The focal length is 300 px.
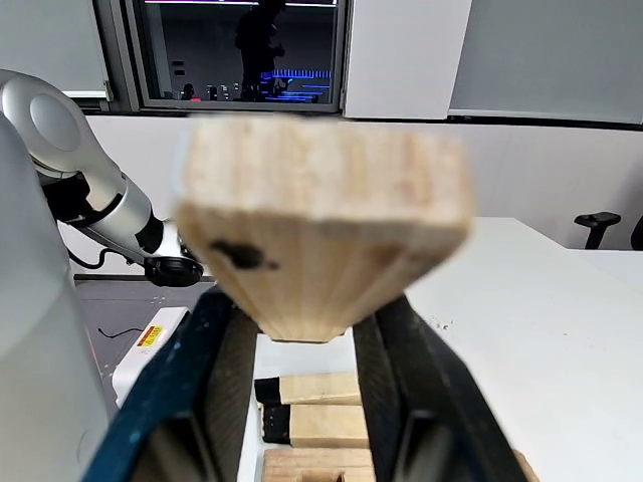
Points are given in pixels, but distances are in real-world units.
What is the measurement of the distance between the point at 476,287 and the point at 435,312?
0.120 metres

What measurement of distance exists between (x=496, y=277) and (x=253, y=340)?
0.604m

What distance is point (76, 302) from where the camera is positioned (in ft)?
0.738

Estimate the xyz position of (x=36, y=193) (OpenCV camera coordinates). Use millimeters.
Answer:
(-181, -42, 195)

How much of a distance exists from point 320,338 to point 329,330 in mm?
13

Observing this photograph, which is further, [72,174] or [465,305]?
[465,305]

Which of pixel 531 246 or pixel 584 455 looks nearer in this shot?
pixel 584 455

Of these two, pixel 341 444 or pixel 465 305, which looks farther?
pixel 465 305

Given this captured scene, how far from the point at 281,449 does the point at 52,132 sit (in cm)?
32.4

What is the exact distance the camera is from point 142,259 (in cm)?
36.7

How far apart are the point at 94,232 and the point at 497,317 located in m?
0.542

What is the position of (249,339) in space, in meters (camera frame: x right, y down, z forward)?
(-0.018, 0.022, 0.081)

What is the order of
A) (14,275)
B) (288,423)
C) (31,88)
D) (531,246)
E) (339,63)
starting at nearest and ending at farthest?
(14,275)
(31,88)
(288,423)
(531,246)
(339,63)

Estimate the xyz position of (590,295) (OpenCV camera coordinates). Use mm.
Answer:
(472, 65, 526)

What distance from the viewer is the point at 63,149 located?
0.804ft

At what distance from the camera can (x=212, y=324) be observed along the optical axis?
6.6 cm

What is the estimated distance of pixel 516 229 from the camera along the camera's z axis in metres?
0.773

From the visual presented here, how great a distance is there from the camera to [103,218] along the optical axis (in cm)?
30.3

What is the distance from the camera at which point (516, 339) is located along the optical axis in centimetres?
43.1

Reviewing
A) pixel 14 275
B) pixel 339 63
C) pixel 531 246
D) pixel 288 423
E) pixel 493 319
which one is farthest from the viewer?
pixel 339 63

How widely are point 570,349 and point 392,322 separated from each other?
0.490 metres

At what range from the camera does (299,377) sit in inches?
13.53

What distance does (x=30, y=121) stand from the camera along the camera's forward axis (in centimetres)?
22.0
